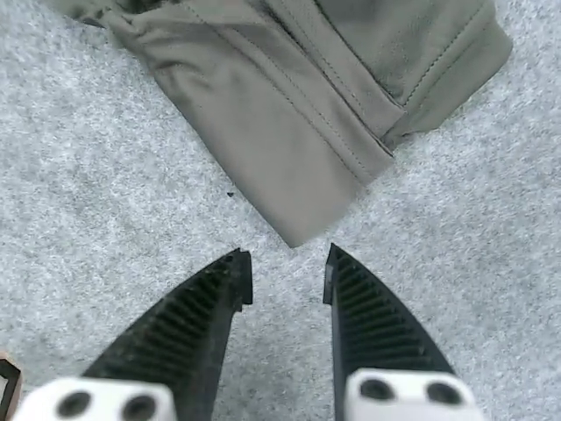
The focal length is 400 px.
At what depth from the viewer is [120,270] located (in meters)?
0.221

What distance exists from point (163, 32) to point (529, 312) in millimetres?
264

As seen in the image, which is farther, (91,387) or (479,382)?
(479,382)

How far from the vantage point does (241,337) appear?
0.246 metres

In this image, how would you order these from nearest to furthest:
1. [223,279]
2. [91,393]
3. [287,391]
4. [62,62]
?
[91,393] < [223,279] < [62,62] < [287,391]

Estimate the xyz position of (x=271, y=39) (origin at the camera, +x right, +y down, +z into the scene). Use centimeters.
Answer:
(-0.2, -7.4, 18.0)

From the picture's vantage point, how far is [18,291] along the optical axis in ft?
0.718

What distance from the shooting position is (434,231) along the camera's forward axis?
0.734 feet

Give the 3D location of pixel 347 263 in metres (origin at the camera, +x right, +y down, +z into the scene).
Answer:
(0.023, 0.018, 0.126)

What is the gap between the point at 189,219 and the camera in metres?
0.213

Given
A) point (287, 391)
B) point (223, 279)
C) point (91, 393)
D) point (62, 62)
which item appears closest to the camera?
point (91, 393)

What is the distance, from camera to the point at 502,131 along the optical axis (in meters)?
0.203

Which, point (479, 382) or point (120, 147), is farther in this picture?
point (479, 382)

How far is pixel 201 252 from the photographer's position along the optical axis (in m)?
0.221

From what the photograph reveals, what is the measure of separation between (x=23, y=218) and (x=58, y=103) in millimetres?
66

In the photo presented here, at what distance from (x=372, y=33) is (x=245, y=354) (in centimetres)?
19.6

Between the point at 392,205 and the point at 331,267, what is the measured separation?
0.102 m

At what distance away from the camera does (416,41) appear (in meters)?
0.185

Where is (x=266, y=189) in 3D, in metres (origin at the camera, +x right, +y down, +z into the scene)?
(-0.005, -0.008, 0.208)

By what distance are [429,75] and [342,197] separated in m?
0.072

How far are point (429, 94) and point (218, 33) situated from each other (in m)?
0.104

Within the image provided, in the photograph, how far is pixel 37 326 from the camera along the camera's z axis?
223 millimetres

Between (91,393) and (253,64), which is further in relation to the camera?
(253,64)
